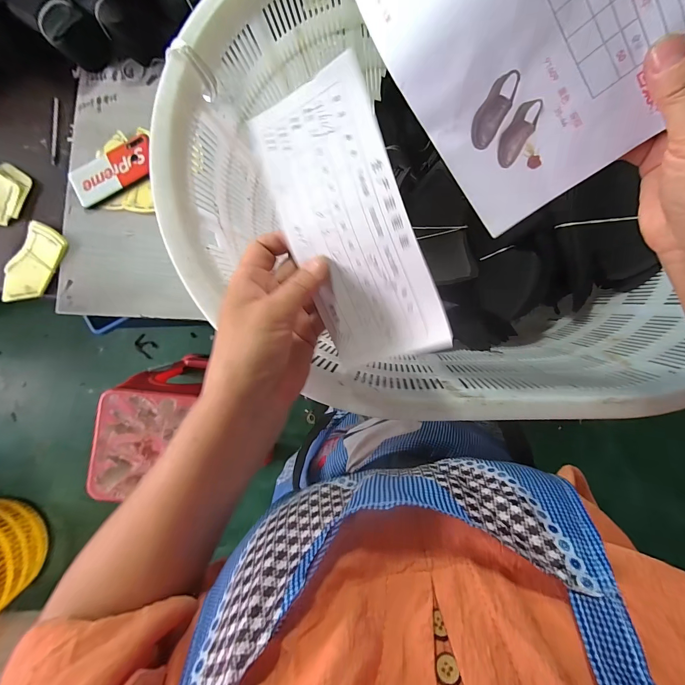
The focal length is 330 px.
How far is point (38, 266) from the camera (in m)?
0.585
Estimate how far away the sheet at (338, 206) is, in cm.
24.0
